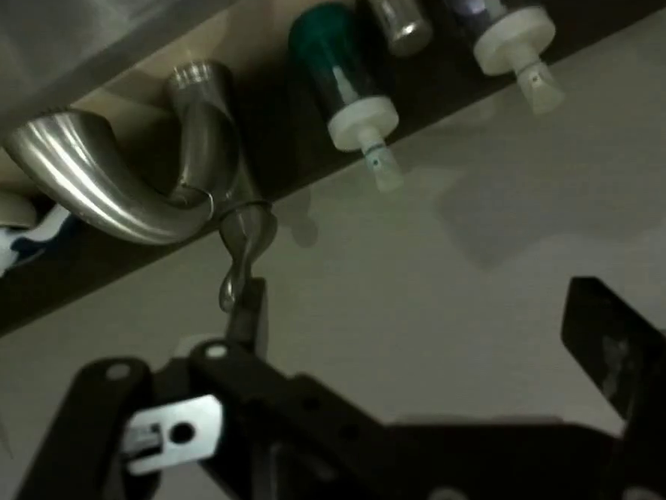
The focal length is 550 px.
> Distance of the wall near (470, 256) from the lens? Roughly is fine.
51 centimetres
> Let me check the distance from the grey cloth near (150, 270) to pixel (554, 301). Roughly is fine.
Grey cloth not found
